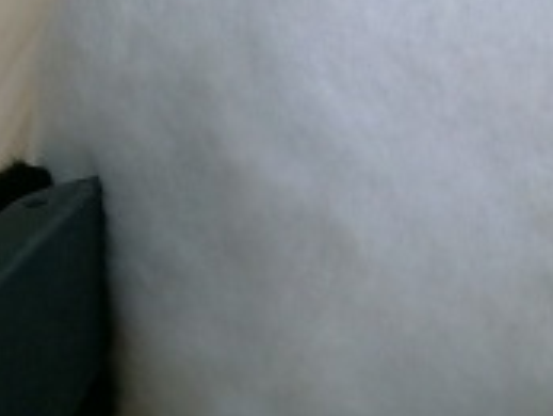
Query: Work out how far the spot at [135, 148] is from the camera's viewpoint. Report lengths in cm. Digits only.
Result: 8.2
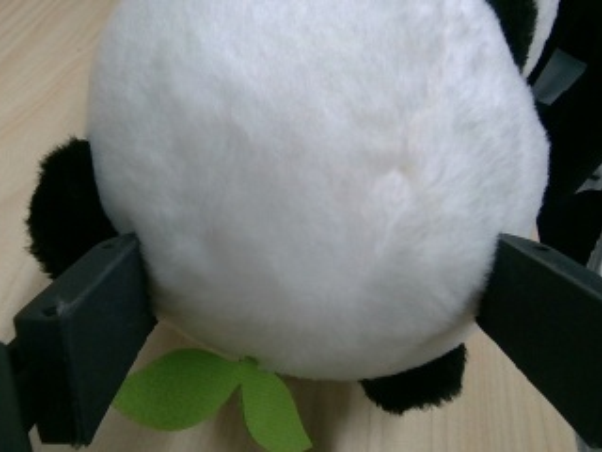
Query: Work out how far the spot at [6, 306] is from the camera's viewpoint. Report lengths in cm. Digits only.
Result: 13.8
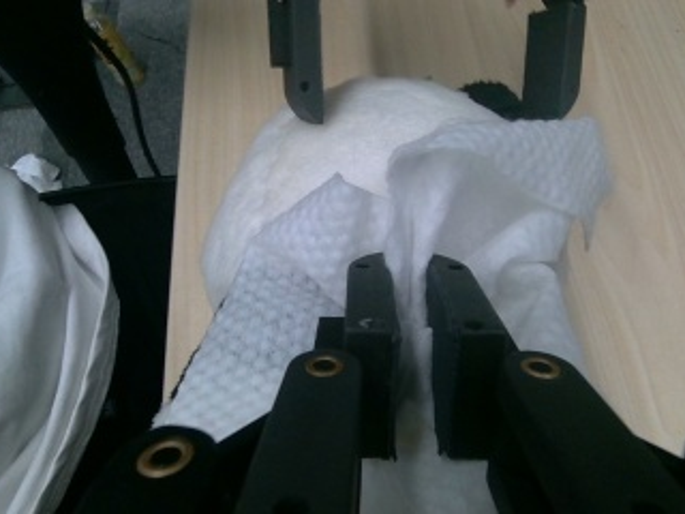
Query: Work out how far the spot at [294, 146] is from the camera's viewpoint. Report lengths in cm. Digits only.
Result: 15.2
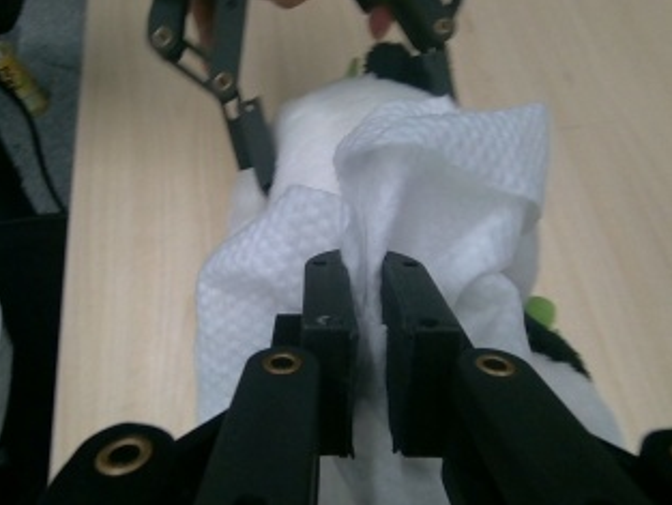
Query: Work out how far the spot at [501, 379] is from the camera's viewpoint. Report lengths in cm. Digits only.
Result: 6.6
